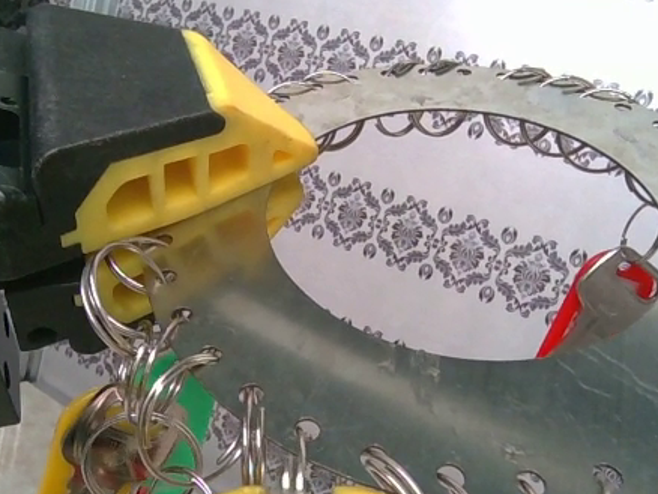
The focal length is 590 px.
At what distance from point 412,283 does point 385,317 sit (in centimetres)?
4.4

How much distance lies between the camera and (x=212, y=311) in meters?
0.12

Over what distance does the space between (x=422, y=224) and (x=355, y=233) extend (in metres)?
0.07

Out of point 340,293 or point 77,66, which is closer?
point 77,66

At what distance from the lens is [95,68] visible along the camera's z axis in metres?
0.12

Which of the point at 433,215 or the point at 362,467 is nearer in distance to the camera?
the point at 362,467

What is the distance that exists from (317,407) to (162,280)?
0.135 feet

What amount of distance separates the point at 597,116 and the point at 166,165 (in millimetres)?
118

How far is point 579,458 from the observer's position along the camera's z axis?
0.10 metres

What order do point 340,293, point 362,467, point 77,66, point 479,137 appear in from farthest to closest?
point 340,293 > point 479,137 > point 77,66 > point 362,467

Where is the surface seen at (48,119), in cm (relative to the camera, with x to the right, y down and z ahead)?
(-5.0, -2.3, 10.4)

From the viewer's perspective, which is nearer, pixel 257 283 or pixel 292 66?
pixel 257 283

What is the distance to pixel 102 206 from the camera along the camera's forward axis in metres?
0.11

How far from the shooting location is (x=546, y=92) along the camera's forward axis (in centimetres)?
17.4

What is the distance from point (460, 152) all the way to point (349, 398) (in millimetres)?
479

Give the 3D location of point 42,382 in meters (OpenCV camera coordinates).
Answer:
(-0.388, 0.183, 0.768)

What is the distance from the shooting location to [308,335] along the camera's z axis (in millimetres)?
114

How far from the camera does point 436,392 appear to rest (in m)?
0.10

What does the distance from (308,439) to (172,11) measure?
68.9 centimetres

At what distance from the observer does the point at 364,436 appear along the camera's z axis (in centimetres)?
9.9

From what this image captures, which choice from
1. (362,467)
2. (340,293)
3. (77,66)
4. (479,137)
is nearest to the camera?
(362,467)

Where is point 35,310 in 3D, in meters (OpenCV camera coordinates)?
(-0.062, 0.013, 0.120)

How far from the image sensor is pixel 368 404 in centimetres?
10.3
